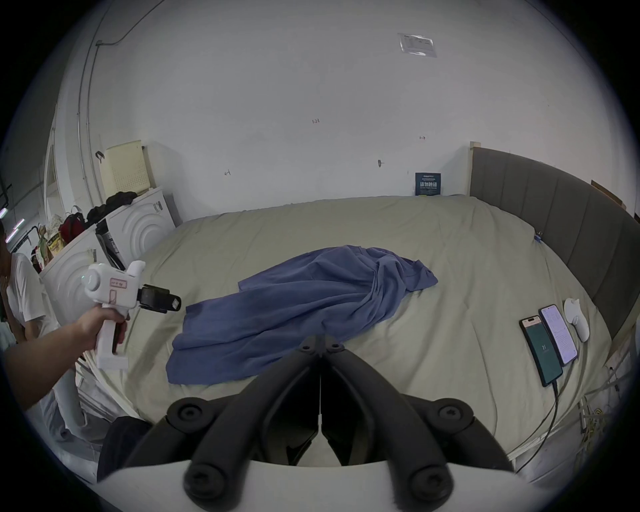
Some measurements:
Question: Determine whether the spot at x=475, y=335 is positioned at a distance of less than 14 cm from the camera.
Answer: no

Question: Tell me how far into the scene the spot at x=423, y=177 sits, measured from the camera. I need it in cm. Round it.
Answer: 98 cm

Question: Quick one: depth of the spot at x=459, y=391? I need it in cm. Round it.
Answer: 18 cm

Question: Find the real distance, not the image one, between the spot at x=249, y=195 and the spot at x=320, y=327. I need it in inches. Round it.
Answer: 44 in

